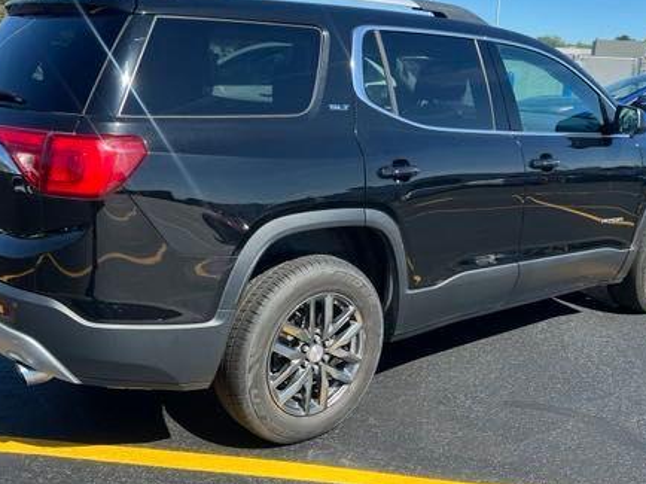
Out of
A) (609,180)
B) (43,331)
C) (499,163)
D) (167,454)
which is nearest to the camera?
(43,331)

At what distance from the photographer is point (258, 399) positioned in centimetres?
308

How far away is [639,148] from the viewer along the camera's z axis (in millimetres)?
4743

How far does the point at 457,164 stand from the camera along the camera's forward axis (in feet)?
11.8

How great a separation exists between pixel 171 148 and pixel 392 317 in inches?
56.3

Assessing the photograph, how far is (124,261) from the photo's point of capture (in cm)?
263

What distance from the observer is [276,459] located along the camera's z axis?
321cm

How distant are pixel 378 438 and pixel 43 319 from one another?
5.13ft

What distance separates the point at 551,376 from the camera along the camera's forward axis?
4201 mm

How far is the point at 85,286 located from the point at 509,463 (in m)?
1.91

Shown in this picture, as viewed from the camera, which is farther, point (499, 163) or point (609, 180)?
point (609, 180)

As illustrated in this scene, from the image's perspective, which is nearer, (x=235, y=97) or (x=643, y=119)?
(x=235, y=97)

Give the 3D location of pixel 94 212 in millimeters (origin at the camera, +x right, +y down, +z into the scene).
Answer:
(-781, -102, 2565)

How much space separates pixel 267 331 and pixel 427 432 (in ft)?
3.25

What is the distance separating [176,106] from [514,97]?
2.02 meters

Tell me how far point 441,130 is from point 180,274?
1525mm

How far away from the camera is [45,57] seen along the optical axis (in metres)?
2.88

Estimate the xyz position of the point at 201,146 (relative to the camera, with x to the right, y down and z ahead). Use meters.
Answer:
(-0.44, -0.35, 2.74)

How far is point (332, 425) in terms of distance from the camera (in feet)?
11.1

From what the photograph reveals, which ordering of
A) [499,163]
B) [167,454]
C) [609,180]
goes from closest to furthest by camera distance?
1. [167,454]
2. [499,163]
3. [609,180]

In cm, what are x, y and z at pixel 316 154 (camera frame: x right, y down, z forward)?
(-3, -35, 304)

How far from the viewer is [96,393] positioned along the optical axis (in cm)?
370

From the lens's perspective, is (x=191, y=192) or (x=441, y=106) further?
(x=441, y=106)
